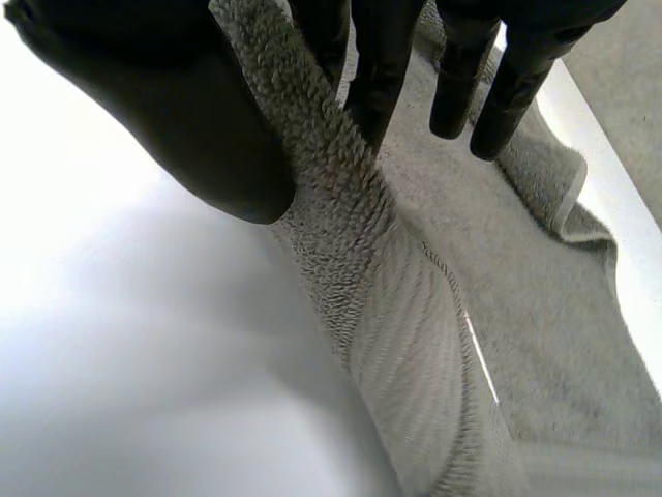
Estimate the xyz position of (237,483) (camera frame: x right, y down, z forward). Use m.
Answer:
(-0.038, 0.100, 0.169)

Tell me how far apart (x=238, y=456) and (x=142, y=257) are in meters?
0.10

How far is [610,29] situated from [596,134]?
19.0cm

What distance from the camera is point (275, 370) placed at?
194mm

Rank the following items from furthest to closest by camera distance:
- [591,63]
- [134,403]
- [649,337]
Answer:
1. [591,63]
2. [649,337]
3. [134,403]

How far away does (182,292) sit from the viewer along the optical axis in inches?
7.72

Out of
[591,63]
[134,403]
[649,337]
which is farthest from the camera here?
[591,63]

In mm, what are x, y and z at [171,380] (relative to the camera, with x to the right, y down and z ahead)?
(-69, 60, 179)

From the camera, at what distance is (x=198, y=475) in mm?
165

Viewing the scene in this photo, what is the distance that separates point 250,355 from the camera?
0.19 metres

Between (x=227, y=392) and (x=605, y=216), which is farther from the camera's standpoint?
(x=605, y=216)

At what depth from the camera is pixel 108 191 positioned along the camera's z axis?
20.3 centimetres

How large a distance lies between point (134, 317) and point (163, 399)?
3.9 centimetres

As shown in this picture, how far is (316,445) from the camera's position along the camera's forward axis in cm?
18.6

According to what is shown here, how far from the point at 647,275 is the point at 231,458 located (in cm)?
50.2

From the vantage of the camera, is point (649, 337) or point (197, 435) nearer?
point (197, 435)

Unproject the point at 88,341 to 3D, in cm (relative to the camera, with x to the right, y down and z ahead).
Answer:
(-10.2, 4.1, 17.3)

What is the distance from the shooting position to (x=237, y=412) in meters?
0.18

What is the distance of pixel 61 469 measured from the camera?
0.15 meters

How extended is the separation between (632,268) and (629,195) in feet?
0.50

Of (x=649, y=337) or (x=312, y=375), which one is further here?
(x=649, y=337)

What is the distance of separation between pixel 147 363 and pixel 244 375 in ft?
0.14

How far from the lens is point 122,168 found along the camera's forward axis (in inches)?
8.30
